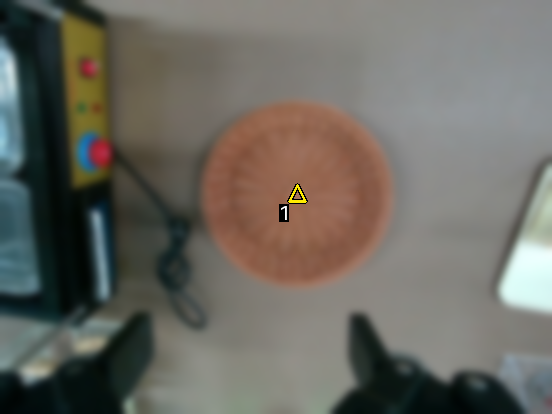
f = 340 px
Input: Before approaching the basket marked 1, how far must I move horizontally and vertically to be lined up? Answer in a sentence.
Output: 0.045 m to the right and 0.017 m up should do it.
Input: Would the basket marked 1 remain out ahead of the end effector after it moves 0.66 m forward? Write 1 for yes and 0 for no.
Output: 0
